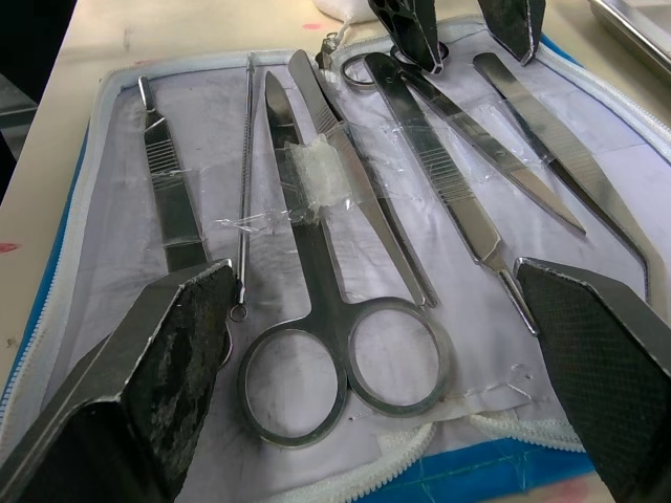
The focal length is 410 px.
Q: Quick one: the point at (27, 420) nearer the lens than the point at (428, 75)?
A: Yes.
Q: Distance of the point at (203, 371) from the lens? Give it in centimeters. Tell me briefly.
A: 7.5 cm or so.
Q: What distance is the point at (572, 173) from the camera at? Give it in centimeters. Tell me briefly.
A: It's about 12.2 cm away.
Q: Range to the point at (182, 81)? Give it in centimeters. Tell me briefly.
A: The depth is 15.5 cm.
Q: Measure the straight-line distance from the point at (182, 81) to the point at (572, 173). Give it in centimeters. Tell me briefly.
A: Close to 13.9 cm.
